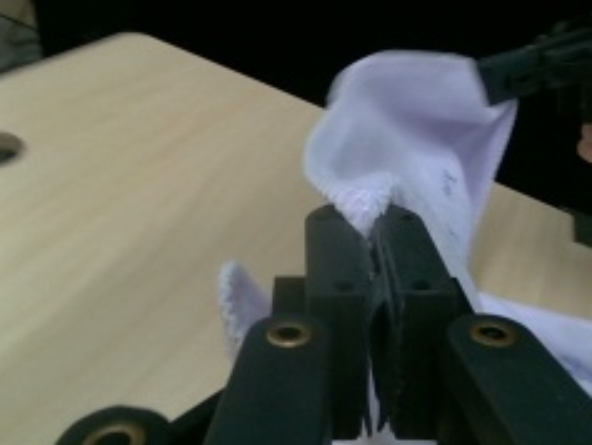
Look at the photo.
[INFO] point <106, 301> distance from viewpoint: 32.7 centimeters
[INFO] point <393, 296> depth: 8.4 centimeters
[INFO] depth to point <151, 146>: 45.2 centimeters
[INFO] point <253, 93> z-depth: 54.6 centimeters
[INFO] 3D distance between point <106, 301> and point <208, 303>: 6.0 centimeters
[INFO] depth order point <573, 228> vs point <208, 303> - farther: point <573, 228>
